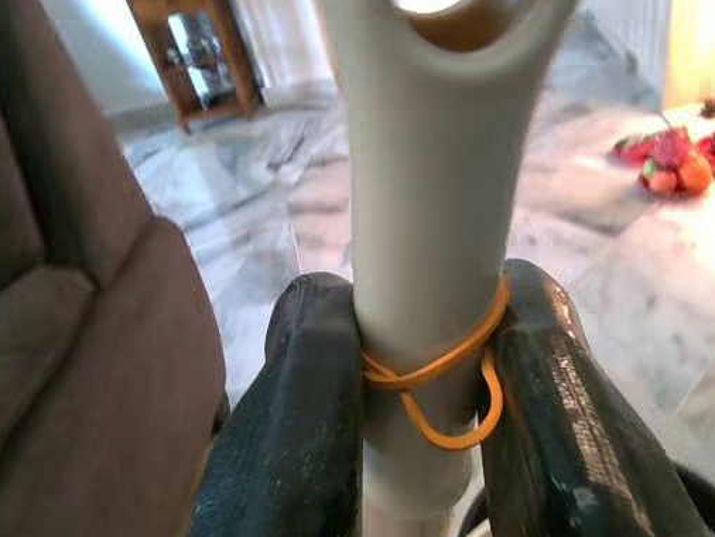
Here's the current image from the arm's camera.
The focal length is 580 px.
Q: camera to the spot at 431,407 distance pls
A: 84 mm.
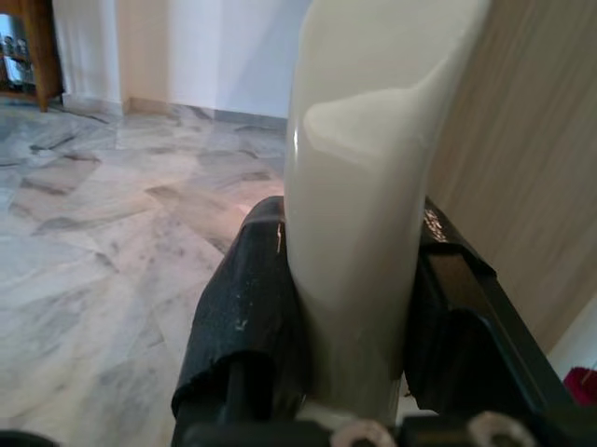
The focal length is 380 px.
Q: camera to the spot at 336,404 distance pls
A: 71 mm.
